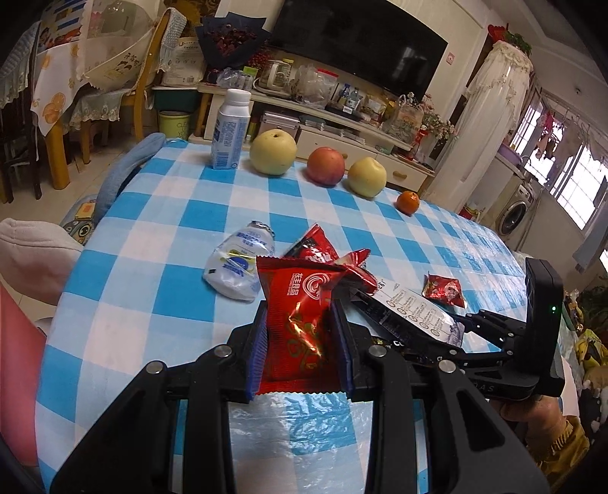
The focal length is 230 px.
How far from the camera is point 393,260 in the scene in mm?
332

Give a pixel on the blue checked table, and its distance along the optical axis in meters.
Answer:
(160, 236), 0.223 meters

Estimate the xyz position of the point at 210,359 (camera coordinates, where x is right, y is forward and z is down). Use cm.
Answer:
(-3.1, 6.8, 3.8)

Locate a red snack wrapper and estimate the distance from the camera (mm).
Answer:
(300, 304), 103 mm

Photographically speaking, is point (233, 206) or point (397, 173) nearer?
point (233, 206)

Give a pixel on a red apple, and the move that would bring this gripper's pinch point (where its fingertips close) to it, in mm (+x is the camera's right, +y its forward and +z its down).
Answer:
[326, 166], offset (47, 268, -181)

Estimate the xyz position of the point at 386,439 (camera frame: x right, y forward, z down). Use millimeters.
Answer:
(20, 37, 44)

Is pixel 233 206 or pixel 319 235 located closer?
pixel 319 235

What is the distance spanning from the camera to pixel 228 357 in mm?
70

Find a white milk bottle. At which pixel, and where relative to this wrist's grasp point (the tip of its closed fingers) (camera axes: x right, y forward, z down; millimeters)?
[230, 133], offset (-108, 189, -213)

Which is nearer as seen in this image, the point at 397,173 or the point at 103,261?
the point at 103,261

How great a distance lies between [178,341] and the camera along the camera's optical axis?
0.16 meters

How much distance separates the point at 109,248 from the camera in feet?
0.60

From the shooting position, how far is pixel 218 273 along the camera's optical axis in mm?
195

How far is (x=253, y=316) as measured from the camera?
198mm

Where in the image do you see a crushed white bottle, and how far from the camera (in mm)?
[239, 266], 211 mm

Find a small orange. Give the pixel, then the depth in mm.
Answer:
(409, 201), 456 mm

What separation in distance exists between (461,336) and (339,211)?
0.27 metres

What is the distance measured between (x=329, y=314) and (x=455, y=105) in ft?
7.54

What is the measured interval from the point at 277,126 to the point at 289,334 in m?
1.32

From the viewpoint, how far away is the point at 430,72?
1.21 metres

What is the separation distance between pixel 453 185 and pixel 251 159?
6.005 ft

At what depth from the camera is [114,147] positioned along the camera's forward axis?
1.07 metres
